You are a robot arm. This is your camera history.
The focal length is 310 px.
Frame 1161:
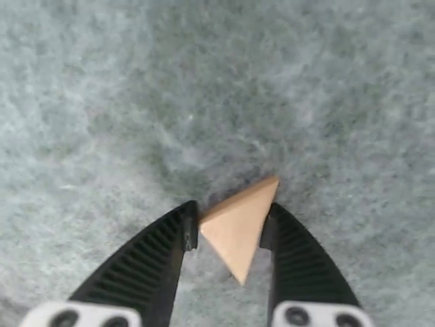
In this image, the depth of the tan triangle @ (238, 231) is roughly 109 millimetres.
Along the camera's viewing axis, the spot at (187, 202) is 115 millimetres out.
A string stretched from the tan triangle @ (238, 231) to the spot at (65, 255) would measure 78 millimetres.
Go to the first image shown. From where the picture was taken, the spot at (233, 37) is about 94 millimetres away.
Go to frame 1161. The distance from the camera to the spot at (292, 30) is 93 millimetres.
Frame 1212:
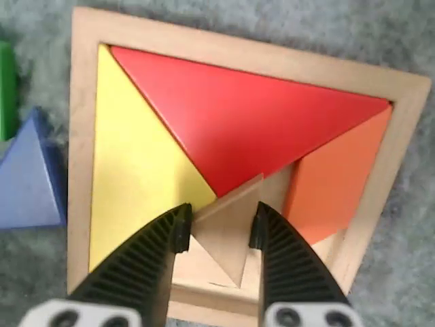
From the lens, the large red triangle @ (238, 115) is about 113 millimetres away.
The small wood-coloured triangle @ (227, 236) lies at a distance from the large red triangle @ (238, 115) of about 47 millimetres.
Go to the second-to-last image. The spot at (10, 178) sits 120 millimetres from the camera.
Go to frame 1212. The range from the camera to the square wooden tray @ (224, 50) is 105 millimetres.
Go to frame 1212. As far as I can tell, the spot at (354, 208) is 123 millimetres from the camera.
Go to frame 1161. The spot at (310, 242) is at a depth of 99 millimetres.
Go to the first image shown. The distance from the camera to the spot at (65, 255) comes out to 132 millimetres.
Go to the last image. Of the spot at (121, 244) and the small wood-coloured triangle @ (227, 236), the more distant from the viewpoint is the small wood-coloured triangle @ (227, 236).
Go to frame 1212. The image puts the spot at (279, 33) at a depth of 108 millimetres.
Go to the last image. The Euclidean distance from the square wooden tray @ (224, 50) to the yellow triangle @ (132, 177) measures 60 millimetres.
